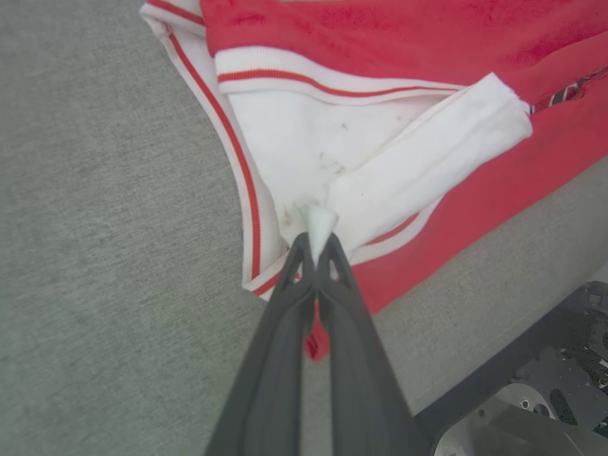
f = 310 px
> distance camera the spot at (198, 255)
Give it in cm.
14.9
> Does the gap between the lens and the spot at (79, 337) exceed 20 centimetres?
No.
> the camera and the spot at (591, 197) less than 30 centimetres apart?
Yes.
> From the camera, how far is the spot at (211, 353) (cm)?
14.4
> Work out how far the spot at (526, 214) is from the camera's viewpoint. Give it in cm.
18.2
